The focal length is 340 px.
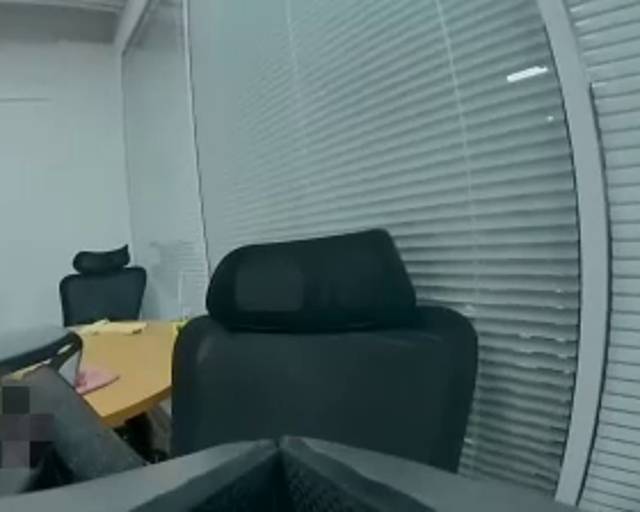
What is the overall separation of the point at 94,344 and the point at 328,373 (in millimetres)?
853

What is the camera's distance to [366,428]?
18.90 inches

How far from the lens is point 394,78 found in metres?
0.594

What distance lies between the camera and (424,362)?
502 millimetres

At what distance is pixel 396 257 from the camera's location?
52.8 centimetres

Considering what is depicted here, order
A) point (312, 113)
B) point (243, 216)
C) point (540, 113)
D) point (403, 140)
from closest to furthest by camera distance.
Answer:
point (540, 113) < point (403, 140) < point (312, 113) < point (243, 216)

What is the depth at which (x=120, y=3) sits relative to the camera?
5.737 feet

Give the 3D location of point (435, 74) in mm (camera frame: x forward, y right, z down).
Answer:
(537, 197, -305)

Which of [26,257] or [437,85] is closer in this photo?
[437,85]

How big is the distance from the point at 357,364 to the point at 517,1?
609mm

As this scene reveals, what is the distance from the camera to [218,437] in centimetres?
52.8

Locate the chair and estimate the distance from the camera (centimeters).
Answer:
(323,355), 54.9 centimeters

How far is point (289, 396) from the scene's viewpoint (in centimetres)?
53.2

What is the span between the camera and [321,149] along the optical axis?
0.747 metres

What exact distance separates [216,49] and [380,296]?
39.09 inches

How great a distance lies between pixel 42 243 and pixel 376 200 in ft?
6.909

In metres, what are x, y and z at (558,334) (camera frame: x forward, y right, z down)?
(0.445, 0.346, 0.111)

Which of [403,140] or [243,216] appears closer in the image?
[403,140]
